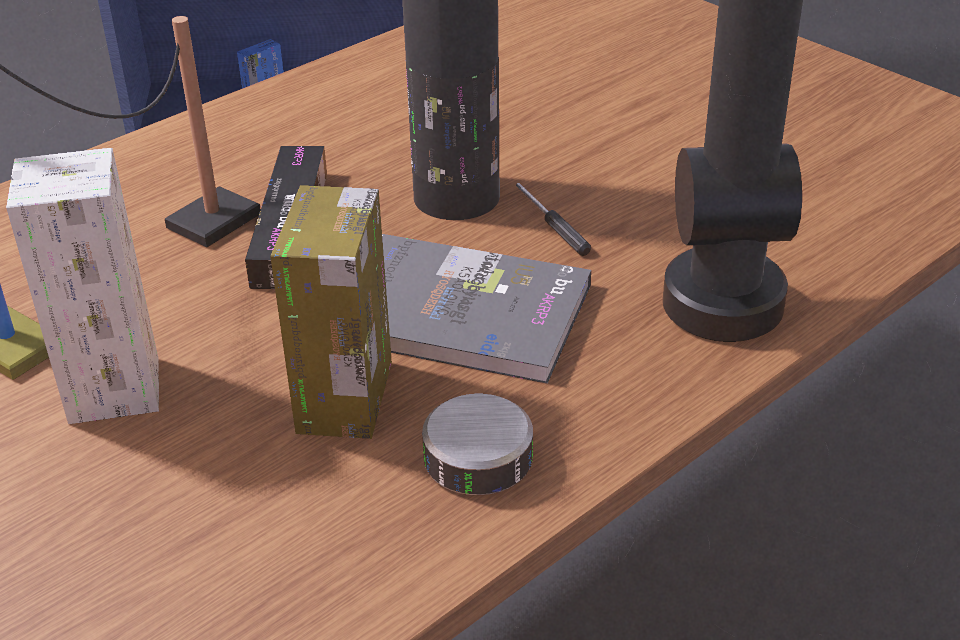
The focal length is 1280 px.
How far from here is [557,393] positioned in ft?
3.493

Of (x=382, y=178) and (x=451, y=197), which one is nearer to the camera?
(x=451, y=197)

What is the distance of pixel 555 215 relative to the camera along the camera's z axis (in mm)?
1252

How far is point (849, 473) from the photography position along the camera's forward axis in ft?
6.660

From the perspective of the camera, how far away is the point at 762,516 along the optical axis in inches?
77.16

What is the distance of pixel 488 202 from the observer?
1278 mm

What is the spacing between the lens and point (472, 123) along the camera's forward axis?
1213 millimetres

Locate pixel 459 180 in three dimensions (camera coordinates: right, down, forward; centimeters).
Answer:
(-2.0, -13.5, 124.6)

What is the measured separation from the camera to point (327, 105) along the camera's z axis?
146.8cm

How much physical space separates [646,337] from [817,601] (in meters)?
0.871

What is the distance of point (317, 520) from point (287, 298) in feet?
0.546

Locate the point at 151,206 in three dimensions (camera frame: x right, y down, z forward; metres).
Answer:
(-0.333, -0.115, 1.304)

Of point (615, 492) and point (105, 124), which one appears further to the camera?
point (105, 124)

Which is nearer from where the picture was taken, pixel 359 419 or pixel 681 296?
pixel 359 419

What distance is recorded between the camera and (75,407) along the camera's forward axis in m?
1.035

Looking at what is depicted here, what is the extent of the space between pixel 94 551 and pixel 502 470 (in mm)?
303

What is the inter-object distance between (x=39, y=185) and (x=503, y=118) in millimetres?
621
